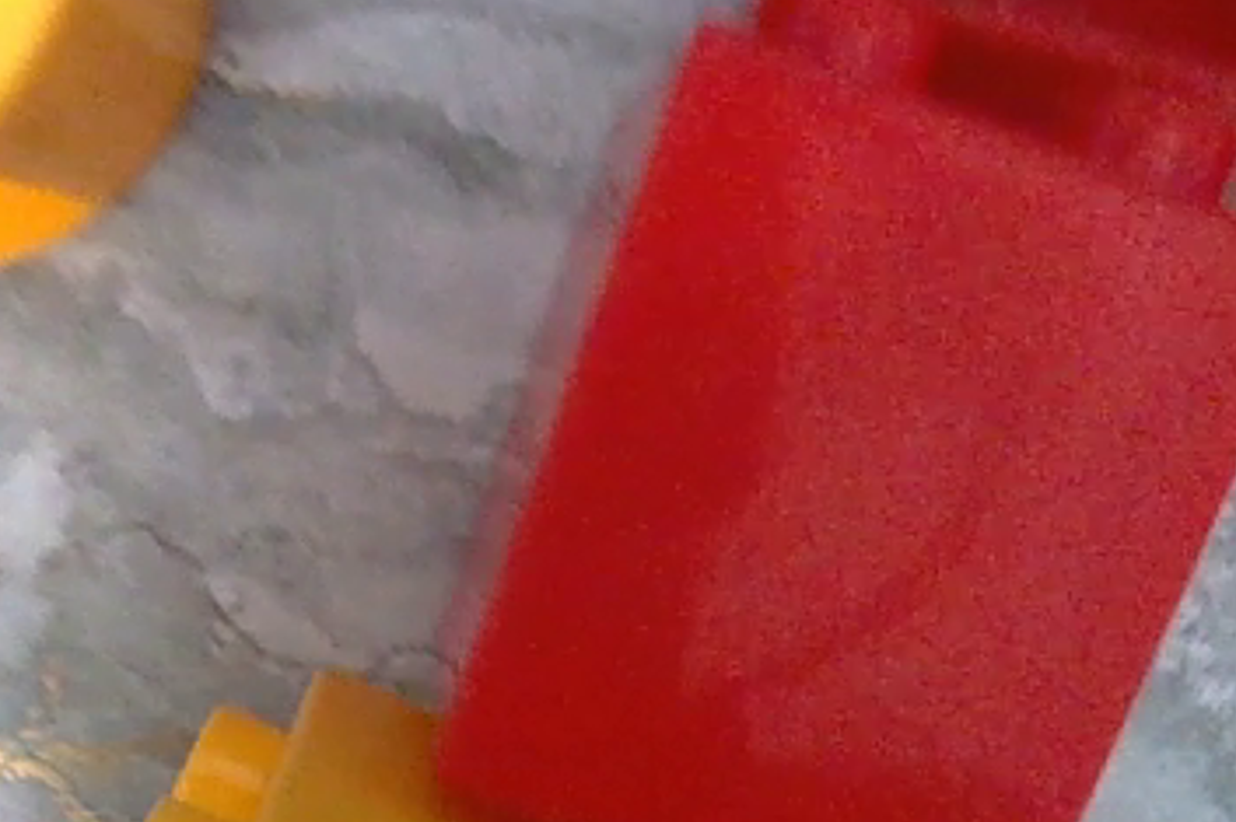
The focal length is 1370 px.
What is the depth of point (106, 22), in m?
0.069
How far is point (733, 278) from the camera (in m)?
0.063
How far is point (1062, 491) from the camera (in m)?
0.065
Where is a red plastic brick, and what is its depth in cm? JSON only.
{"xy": [933, 355], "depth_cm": 6.4}
